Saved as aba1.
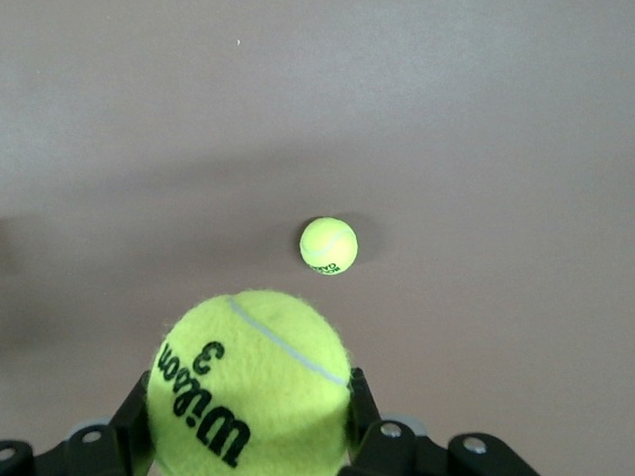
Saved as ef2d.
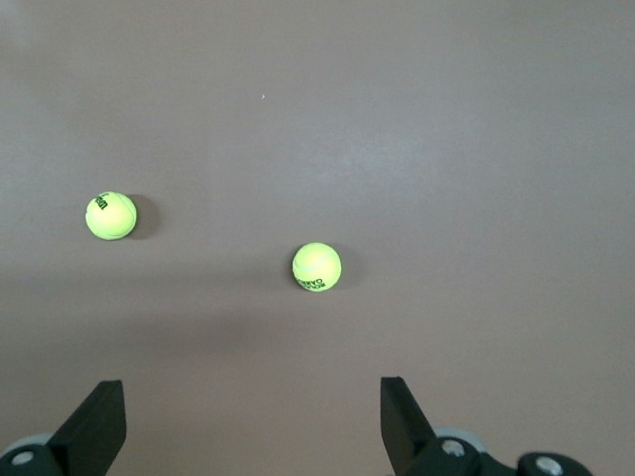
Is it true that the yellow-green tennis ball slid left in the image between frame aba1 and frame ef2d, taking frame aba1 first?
Yes.
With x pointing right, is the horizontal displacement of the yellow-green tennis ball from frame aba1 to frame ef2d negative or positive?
Negative.
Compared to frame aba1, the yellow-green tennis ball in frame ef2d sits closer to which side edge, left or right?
Left.
